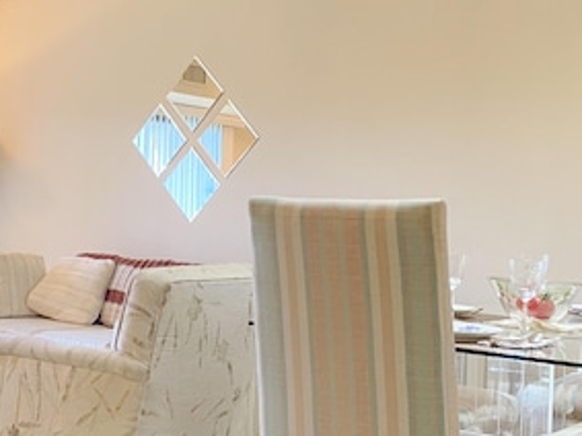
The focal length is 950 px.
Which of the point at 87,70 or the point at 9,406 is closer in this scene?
the point at 9,406

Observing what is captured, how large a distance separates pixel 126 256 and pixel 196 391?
2539mm

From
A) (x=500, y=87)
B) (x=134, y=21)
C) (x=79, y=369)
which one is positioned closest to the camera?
(x=79, y=369)

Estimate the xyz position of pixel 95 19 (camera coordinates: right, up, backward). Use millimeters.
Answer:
(-1226, 1246, -5818)

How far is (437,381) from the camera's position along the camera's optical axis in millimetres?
1854

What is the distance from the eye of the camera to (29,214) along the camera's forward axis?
615 centimetres

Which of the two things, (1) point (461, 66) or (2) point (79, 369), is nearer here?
(2) point (79, 369)

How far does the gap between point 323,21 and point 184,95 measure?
1.01 meters

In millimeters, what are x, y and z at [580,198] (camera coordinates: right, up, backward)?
(1220, 85, -4138)

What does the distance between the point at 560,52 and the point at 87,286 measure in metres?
2.73

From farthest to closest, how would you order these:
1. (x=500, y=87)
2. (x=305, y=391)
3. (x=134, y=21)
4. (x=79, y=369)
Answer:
(x=134, y=21) > (x=500, y=87) > (x=79, y=369) > (x=305, y=391)

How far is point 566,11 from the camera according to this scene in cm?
418

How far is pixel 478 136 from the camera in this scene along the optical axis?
14.4 ft

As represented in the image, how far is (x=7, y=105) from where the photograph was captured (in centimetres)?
628

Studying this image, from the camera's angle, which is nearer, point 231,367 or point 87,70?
point 231,367

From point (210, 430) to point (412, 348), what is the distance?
1653 mm

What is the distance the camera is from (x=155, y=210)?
218 inches

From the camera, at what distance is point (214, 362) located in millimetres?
3283

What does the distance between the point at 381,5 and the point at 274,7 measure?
649 mm

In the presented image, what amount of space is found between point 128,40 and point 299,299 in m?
4.01

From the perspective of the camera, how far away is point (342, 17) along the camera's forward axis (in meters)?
4.81

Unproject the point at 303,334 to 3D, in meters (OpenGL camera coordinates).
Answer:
(0.02, -0.24, -1.99)

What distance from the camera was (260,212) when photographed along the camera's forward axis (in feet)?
6.53
